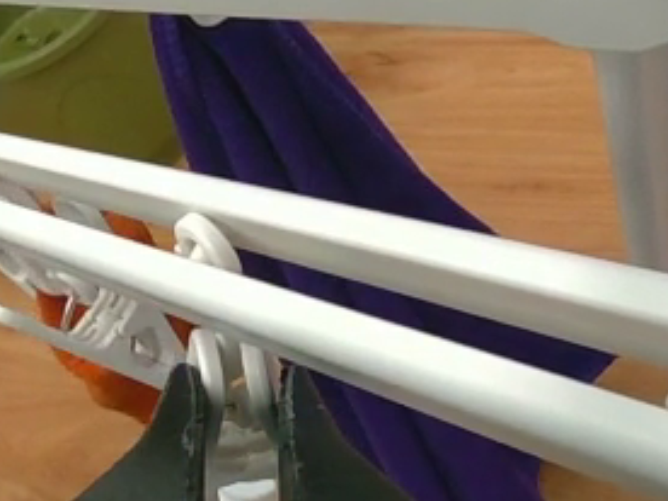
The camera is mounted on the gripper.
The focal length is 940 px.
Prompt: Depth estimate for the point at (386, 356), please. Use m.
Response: Depth: 0.106 m.

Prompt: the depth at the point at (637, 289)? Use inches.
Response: That's 3.9 in.

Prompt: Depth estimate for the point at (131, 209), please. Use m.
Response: That's 0.152 m.

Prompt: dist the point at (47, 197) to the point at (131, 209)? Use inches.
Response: ~1.1 in

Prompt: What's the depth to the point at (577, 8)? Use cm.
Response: About 11.8 cm.

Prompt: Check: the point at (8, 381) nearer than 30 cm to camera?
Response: no

